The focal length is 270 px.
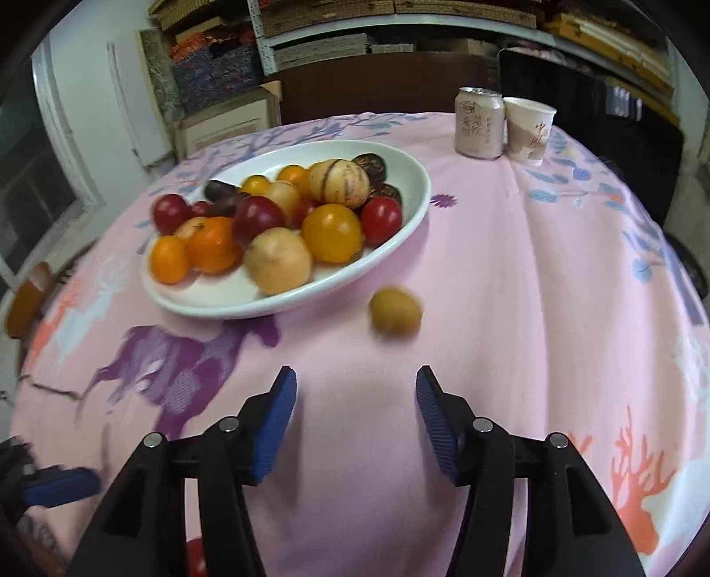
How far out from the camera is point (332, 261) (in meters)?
0.170

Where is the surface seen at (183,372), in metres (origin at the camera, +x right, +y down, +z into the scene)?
(-0.117, 0.046, 0.153)

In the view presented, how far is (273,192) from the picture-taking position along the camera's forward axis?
0.629ft

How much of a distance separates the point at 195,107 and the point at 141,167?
17.20 inches

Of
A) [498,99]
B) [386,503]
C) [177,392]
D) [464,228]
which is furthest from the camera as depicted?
[498,99]

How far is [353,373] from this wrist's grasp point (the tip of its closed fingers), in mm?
12

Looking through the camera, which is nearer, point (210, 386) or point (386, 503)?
point (386, 503)

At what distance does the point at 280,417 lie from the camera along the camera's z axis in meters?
0.094

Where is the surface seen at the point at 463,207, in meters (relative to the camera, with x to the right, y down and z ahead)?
(0.095, -0.085, 0.220)

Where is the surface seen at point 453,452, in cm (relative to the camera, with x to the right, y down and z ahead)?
(2.9, 4.5, 7.0)

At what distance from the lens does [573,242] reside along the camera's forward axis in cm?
16.8

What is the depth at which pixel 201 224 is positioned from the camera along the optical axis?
6.79 inches

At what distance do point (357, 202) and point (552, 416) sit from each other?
169mm

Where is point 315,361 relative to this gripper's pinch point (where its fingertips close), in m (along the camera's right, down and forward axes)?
(-0.024, -0.004, 0.018)

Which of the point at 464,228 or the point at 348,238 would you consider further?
the point at 464,228

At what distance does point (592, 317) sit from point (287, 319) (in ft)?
0.640

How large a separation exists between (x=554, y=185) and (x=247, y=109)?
1.202 meters

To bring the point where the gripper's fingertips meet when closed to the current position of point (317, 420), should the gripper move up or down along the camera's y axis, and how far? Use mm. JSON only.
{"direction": "down", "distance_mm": 22}

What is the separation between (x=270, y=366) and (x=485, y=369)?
118mm

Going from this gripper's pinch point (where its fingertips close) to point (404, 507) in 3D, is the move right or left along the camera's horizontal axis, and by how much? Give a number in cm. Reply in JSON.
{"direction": "right", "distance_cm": 1.9}

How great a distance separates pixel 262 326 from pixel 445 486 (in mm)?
138

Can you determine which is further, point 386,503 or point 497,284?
point 497,284

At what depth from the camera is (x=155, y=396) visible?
0.470ft

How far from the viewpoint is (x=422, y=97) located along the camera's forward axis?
2.589 ft

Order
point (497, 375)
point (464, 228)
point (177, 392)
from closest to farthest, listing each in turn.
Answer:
point (497, 375)
point (177, 392)
point (464, 228)

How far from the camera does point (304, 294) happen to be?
5.24 inches

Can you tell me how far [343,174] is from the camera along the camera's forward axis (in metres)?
0.160
